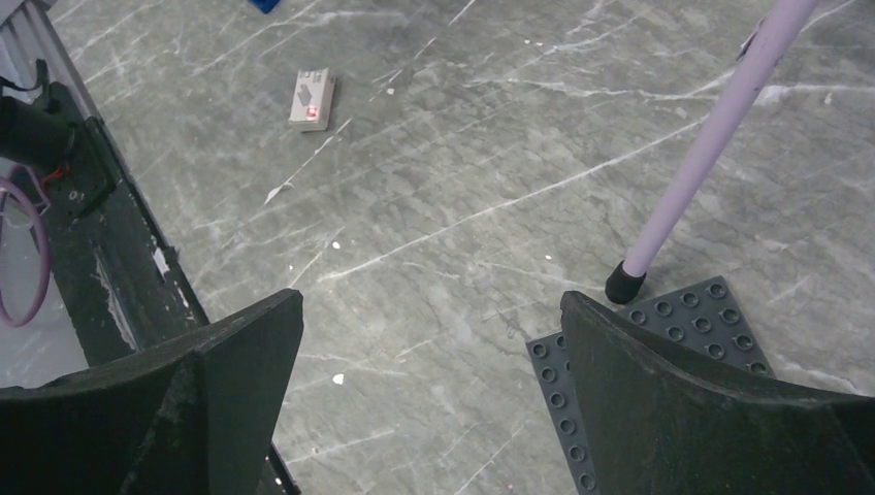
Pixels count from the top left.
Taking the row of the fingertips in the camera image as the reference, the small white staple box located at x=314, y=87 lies above it.
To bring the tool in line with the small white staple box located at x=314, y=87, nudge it left.
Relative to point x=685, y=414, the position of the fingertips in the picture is higher.
